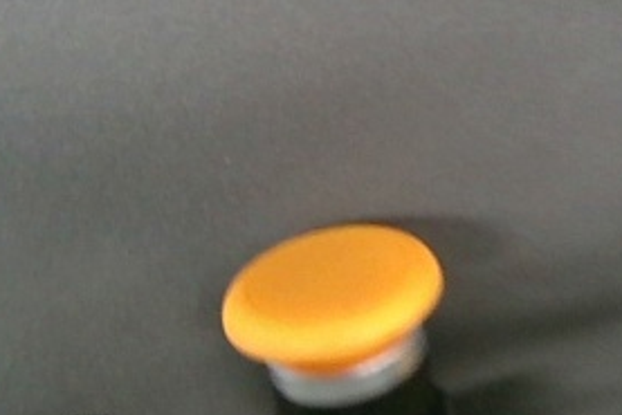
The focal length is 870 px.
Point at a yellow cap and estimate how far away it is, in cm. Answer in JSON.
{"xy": [328, 297], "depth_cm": 15.1}
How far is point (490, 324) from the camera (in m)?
0.178
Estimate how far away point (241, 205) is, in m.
0.171
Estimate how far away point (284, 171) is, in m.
0.169
